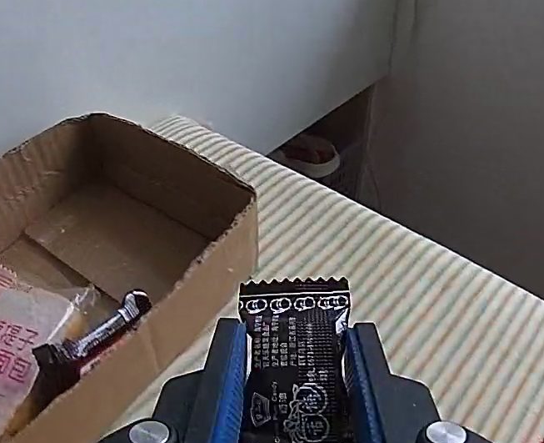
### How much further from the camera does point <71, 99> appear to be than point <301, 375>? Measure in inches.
10.6

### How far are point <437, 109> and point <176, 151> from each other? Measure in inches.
21.8

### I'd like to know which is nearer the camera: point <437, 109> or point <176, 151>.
point <176, 151>

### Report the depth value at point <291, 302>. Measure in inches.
4.9

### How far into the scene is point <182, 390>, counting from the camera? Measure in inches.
3.7

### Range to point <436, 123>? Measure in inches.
30.1

